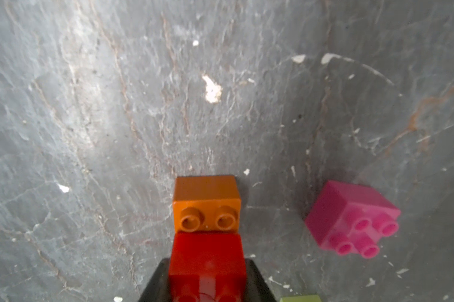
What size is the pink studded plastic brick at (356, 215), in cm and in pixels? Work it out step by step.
True size ~ 4.1 cm
Edges: (335, 251), (372, 188)
Size in the image = sqrt((372 - 335)**2 + (251 - 188)**2) = 73 px
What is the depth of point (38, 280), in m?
0.138
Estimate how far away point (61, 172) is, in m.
0.103
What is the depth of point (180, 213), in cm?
9.3
